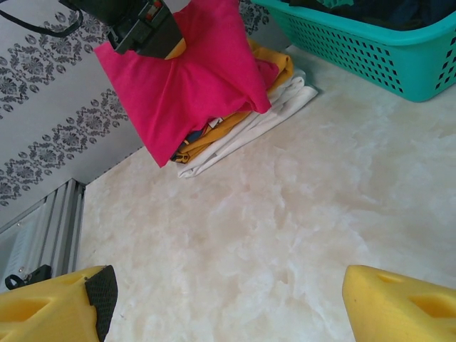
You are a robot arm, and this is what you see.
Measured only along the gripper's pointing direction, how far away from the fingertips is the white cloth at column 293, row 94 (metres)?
0.33 metres forward.
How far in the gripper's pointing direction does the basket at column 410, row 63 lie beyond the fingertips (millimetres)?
Around 200 millimetres to go.
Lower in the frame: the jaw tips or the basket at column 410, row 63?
In the frame, the jaw tips appear lower than the basket at column 410, row 63.
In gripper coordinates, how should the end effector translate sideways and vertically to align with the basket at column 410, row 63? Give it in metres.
It's 0.17 metres to the right and 0.05 metres up.
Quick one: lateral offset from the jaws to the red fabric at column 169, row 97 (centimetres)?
My estimate is 7 centimetres to the left.
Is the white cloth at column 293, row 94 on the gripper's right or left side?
Confirmed: right.
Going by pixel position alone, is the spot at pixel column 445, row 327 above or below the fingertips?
In the picture, the spot at pixel column 445, row 327 is below the fingertips.
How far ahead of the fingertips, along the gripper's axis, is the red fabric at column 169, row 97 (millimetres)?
About 293 millimetres, forward only.
